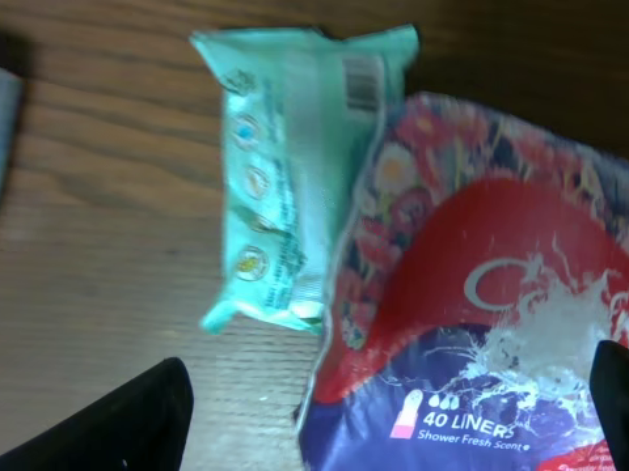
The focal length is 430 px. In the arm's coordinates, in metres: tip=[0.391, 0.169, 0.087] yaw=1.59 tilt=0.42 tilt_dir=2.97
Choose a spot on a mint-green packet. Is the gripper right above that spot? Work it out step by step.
Mint-green packet: at (312, 85)
Going straight down, the gripper lands at: (373, 362)
Gap right in the picture ≈ -0.020 m
Gap up in the picture ≈ 0.086 m
Picture right, in the arm's axes = (cos(yaw), sin(yaw)) = (cos(1.59), sin(1.59)) = (-0.019, 1.000)
Picture up, in the arm's axes = (-sin(yaw), cos(yaw)) = (-1.000, -0.019)
Move = gap right × picture right + gap up × picture up = -0.020 × (-0.019, 1.000) + 0.086 × (-1.000, -0.019) = (-0.086, -0.022) m
Target = tip + move = (0.391, 0.169) + (-0.086, -0.022) = (0.305, 0.147) m
Length of the move = √((-0.086)² + (-0.022)²) = 0.089 m
Lined up (within 0.02 m)? 0.089 ≥ 0.02, so no
